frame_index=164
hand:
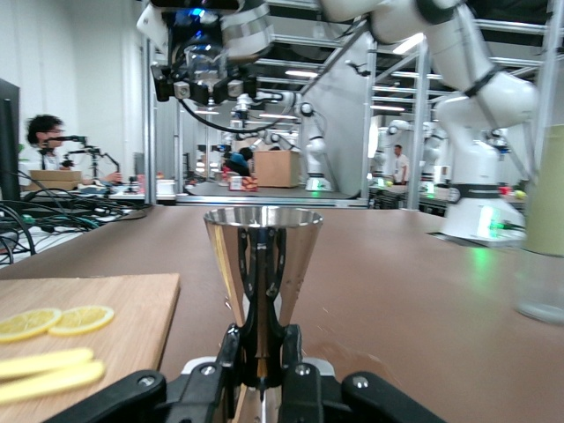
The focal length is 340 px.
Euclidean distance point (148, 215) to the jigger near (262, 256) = 117 centimetres
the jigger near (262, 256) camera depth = 12 centimetres
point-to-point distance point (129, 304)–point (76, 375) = 14 centimetres
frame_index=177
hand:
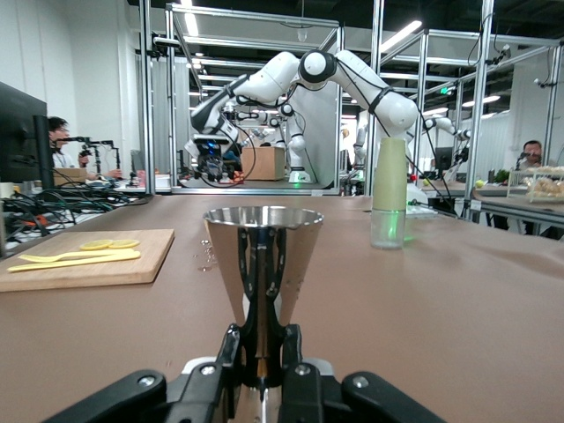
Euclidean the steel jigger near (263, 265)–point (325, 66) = 101 centimetres
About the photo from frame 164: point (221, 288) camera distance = 49 centimetres
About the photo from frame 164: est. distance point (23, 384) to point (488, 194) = 95 centimetres
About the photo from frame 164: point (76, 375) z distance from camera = 24 centimetres
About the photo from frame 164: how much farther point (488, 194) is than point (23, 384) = 63 centimetres
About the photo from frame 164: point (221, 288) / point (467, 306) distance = 34 centimetres
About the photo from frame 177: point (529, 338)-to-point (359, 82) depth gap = 64 centimetres
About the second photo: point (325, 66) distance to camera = 101 centimetres
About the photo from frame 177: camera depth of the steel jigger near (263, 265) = 12 centimetres
